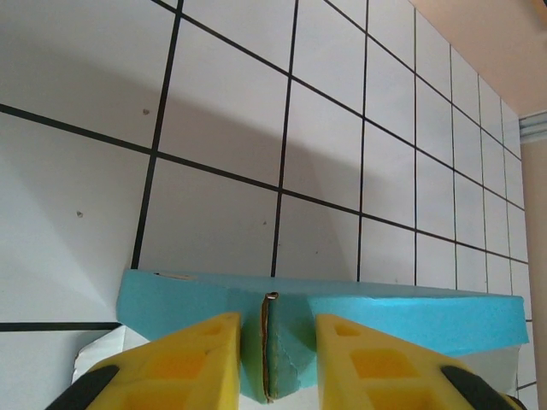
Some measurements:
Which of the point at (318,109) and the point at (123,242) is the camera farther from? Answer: The point at (318,109).
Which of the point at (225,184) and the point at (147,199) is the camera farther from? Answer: The point at (225,184).
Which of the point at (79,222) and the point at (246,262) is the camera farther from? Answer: The point at (246,262).
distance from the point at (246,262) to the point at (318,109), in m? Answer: 0.153 m.
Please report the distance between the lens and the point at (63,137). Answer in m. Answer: 0.175 m.
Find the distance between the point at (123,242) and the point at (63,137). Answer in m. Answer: 0.063 m.
